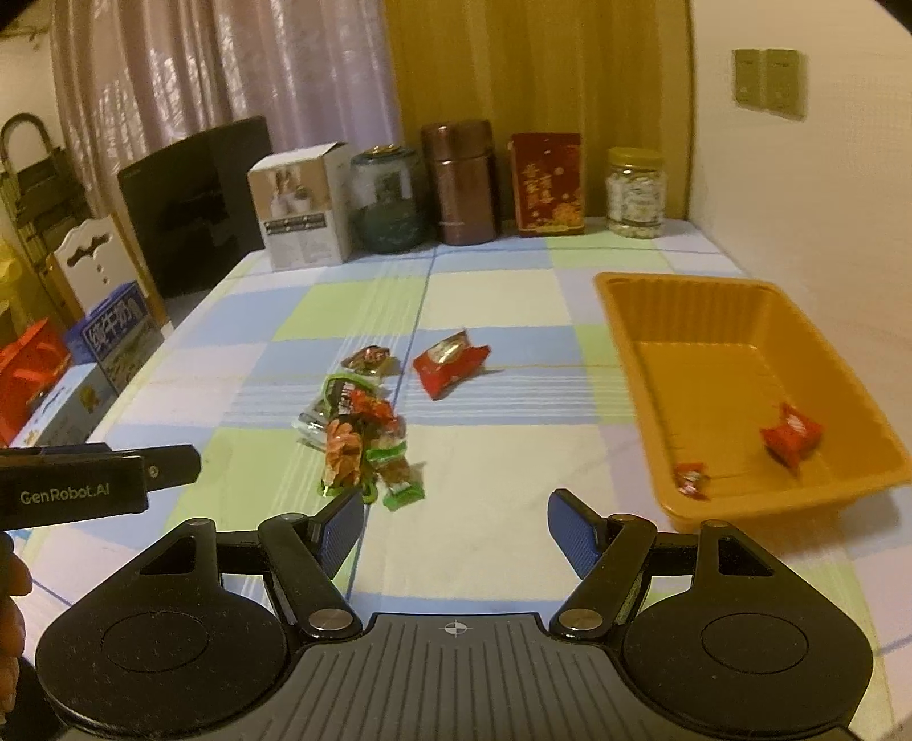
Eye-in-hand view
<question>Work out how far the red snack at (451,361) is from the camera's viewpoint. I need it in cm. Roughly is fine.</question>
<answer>37</answer>
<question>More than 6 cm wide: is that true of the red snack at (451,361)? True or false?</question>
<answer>False.</answer>
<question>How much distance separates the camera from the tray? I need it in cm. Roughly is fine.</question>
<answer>37</answer>
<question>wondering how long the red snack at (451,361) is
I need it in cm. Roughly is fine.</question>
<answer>6</answer>
